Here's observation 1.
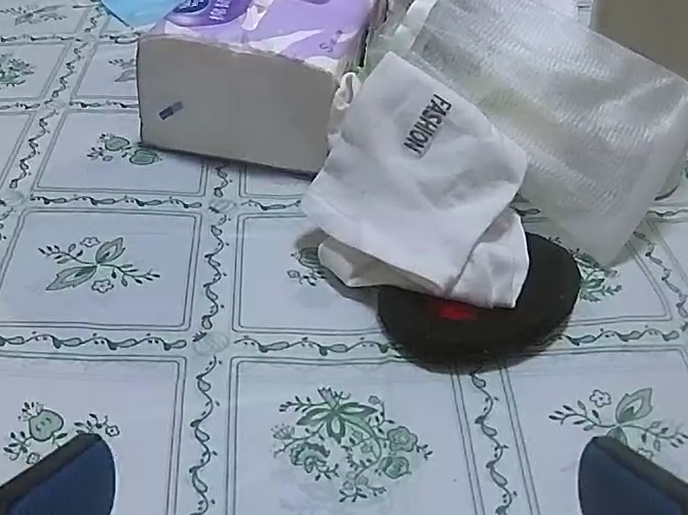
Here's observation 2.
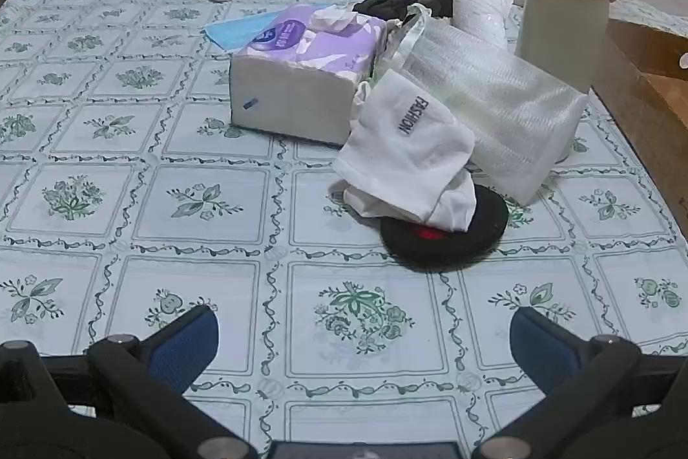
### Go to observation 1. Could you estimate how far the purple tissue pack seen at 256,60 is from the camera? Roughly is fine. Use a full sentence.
The depth at the purple tissue pack seen at 256,60 is 34 centimeters.

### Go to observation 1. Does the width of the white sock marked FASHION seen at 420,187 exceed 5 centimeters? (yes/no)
yes

